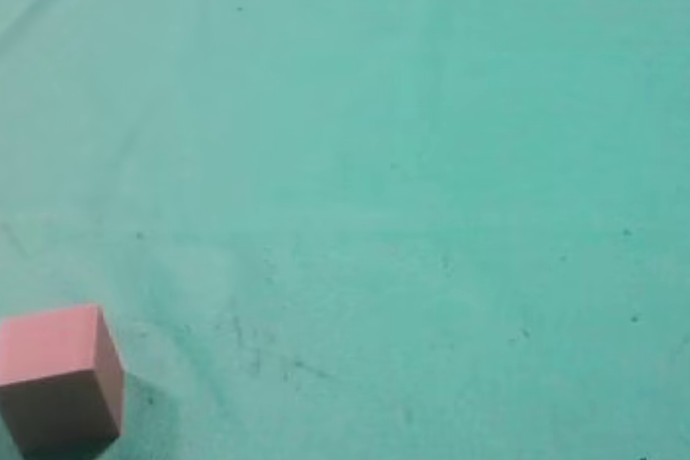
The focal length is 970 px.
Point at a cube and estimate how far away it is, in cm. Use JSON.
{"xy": [56, 373], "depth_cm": 28.1}
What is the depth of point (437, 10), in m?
0.541
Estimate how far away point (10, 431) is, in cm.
28.9
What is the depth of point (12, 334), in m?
0.296
